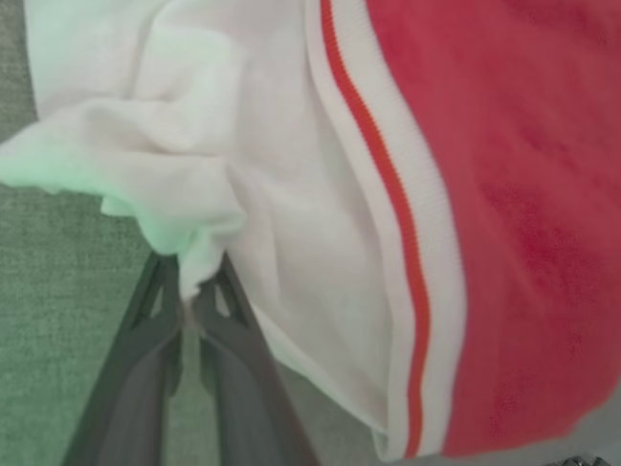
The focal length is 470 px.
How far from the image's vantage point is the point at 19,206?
0.311 feet

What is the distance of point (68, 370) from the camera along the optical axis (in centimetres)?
10.7

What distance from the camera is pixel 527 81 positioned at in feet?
0.53

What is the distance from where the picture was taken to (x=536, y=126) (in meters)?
0.16

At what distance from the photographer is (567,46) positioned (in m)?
0.17
